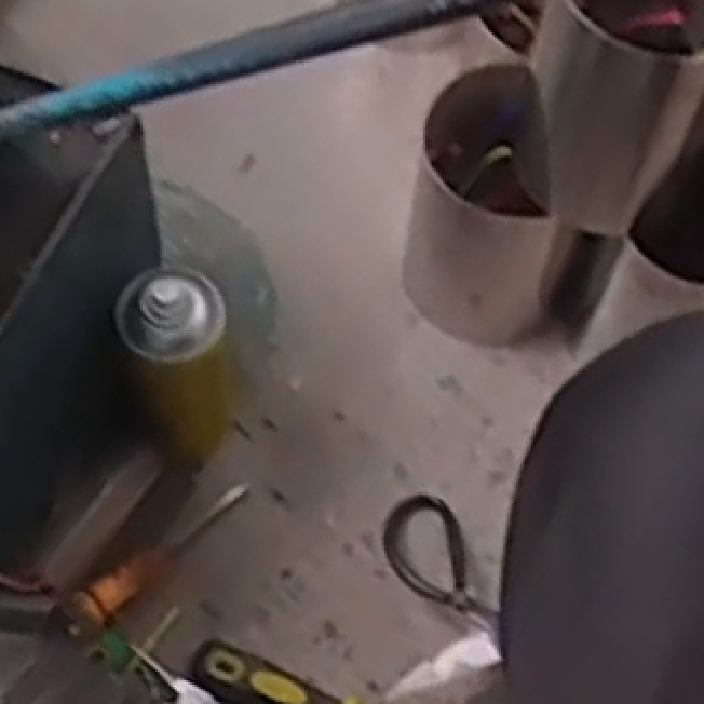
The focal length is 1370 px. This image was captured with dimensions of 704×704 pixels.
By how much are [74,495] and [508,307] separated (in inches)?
13.00

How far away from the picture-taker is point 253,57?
36.9 cm

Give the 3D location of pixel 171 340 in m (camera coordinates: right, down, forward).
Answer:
(-0.104, -0.007, 0.788)

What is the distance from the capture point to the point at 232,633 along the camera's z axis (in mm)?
859

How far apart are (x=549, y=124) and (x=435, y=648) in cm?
32.8

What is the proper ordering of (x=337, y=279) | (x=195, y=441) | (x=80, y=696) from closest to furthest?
(x=80, y=696) < (x=195, y=441) < (x=337, y=279)

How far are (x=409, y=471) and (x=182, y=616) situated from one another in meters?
0.181

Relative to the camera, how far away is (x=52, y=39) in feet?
3.575

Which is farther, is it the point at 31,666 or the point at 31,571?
the point at 31,571

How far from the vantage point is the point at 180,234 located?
3.291 ft

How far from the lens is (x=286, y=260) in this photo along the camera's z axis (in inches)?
39.73

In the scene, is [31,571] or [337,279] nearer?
[31,571]

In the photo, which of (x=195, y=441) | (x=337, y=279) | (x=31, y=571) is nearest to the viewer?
(x=31, y=571)

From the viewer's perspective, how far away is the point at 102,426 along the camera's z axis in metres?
0.874

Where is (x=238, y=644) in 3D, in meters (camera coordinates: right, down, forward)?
(-0.071, 0.183, 0.852)

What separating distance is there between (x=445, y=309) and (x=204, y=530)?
0.801 ft

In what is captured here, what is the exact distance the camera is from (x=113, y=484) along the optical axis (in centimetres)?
87.0

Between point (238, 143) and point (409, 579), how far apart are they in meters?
0.348

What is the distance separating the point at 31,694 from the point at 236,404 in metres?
0.665

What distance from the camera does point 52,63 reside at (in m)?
1.091

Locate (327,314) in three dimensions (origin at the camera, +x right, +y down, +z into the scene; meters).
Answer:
(-0.018, -0.027, 0.983)

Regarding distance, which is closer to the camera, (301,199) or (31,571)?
(31,571)

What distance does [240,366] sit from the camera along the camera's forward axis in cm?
93.7
